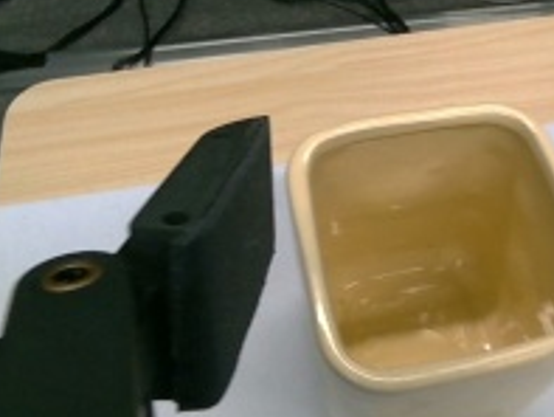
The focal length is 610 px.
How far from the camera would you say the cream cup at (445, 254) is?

24.4cm

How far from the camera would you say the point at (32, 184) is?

34.7cm

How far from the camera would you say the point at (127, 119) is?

36.1cm

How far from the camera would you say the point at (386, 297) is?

25.7cm

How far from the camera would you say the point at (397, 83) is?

35.2cm

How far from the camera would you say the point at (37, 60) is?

121.2cm

